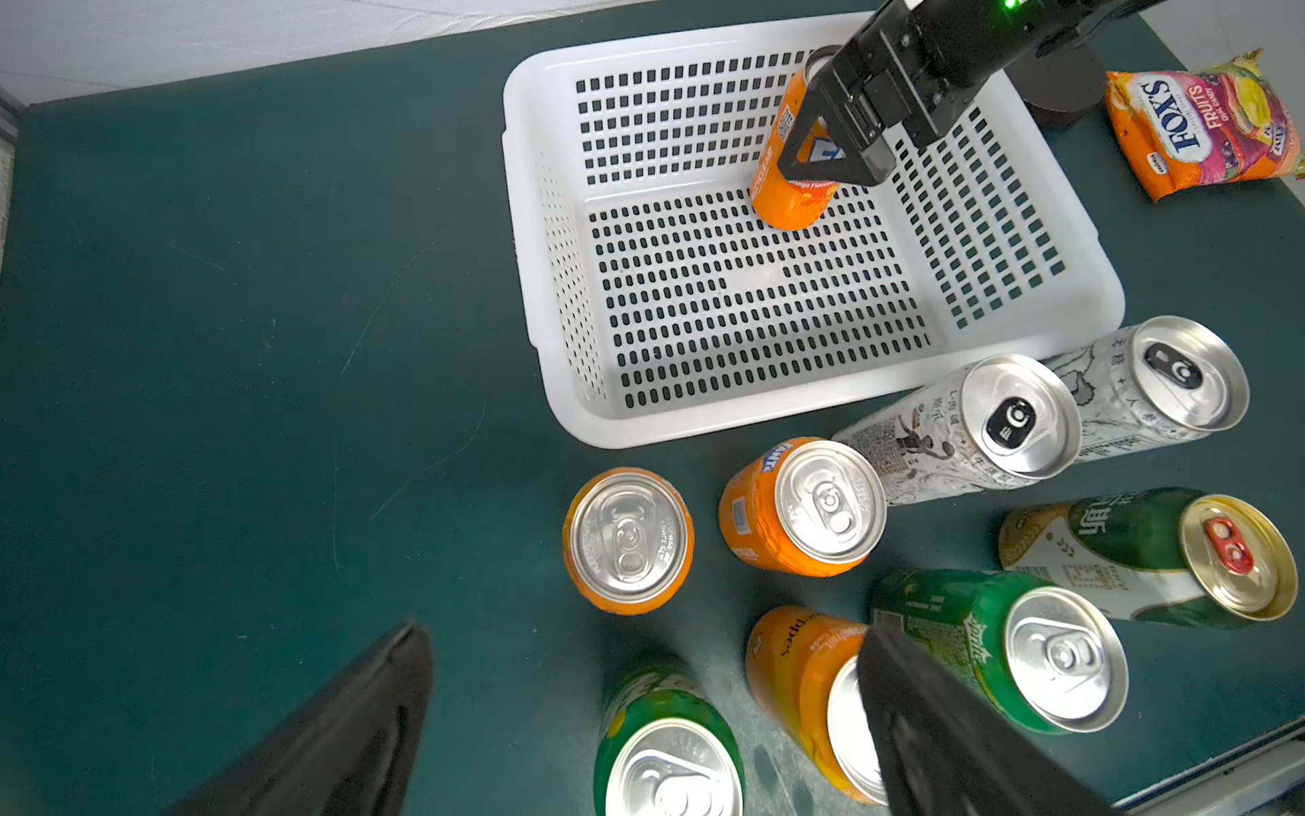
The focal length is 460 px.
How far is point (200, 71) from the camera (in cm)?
42.5
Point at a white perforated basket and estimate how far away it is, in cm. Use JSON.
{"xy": [538, 297], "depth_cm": 25.5}
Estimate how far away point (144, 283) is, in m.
0.361
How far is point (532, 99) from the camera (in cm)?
30.8
